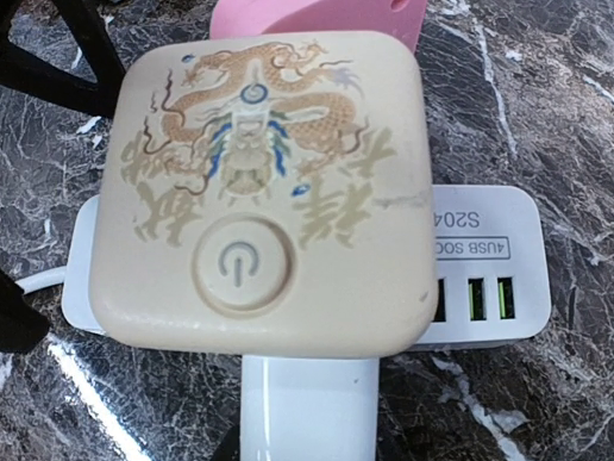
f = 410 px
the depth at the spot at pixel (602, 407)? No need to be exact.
0.12m
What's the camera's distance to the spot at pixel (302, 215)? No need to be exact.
0.06m
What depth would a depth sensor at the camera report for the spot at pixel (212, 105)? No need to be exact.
0.06m
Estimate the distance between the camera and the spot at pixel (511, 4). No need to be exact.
0.19m
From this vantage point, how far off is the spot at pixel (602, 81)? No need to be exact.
0.17m
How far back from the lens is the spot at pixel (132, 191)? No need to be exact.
0.06m
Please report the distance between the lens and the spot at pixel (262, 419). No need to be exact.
0.07m
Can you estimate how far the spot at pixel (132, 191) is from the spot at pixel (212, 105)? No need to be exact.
0.02m
